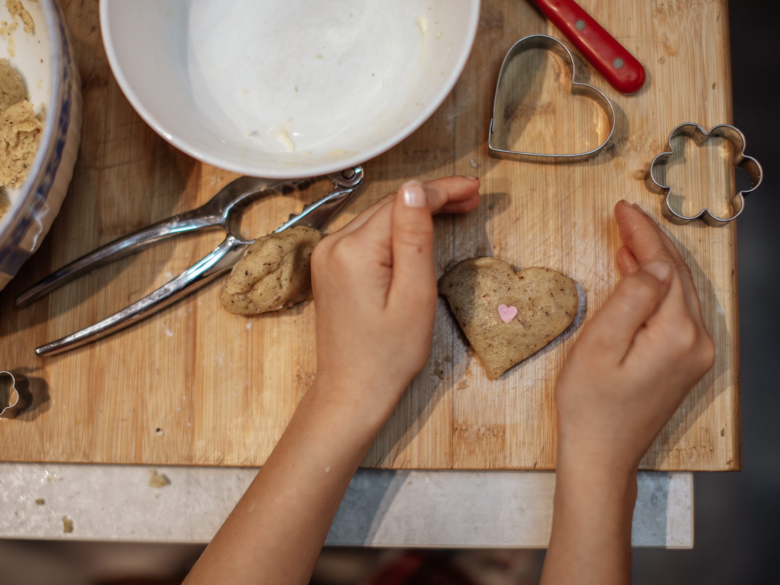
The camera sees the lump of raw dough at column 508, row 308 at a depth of 0.332 m.
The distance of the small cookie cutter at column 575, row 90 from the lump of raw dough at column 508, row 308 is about 0.109 m.
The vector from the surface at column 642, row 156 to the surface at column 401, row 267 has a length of 0.133 m.
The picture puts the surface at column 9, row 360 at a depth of 0.345 m.
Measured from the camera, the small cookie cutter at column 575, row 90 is 0.347 m away.
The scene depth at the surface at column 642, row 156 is 0.347 m.
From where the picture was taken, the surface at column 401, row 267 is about 0.306 m away.
